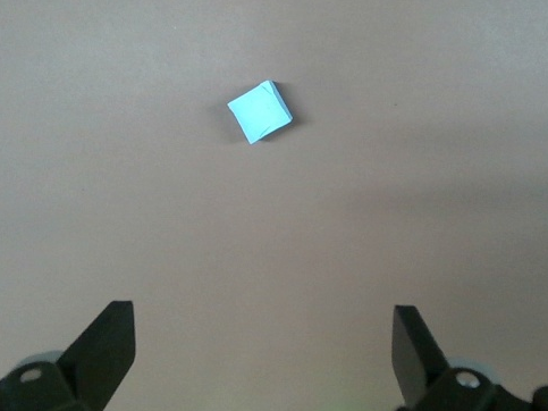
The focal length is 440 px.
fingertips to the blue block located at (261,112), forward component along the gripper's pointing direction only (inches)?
16.1 inches

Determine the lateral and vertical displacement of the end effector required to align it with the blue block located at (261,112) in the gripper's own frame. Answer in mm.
Left: 29 millimeters / up: 92 millimeters

